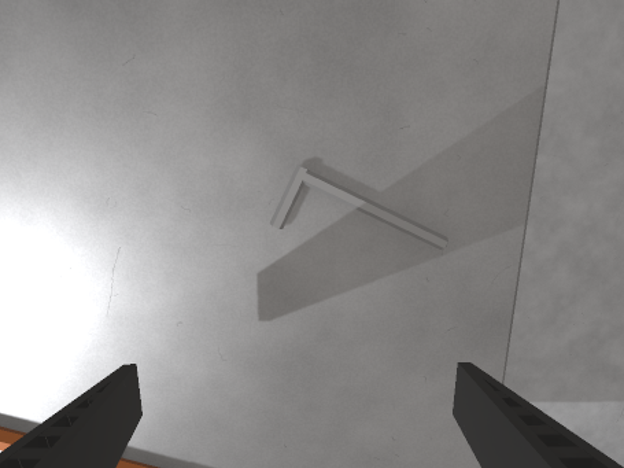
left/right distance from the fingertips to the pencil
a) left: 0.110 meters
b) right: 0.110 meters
a) left: 0.110 meters

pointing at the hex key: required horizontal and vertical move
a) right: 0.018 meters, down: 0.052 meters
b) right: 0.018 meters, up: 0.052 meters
b) right: 0.018 meters, up: 0.052 meters

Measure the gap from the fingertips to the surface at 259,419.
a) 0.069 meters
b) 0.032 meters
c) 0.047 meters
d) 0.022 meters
c) 0.047 meters

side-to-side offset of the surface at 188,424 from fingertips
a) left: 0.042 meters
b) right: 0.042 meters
a) left: 0.042 meters

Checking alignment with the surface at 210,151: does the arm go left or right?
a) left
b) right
a) left

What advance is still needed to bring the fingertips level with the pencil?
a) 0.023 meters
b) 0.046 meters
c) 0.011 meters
a) 0.023 meters

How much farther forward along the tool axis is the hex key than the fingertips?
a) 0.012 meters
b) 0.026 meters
b) 0.026 meters

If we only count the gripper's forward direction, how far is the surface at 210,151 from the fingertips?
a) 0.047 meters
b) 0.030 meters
b) 0.030 meters

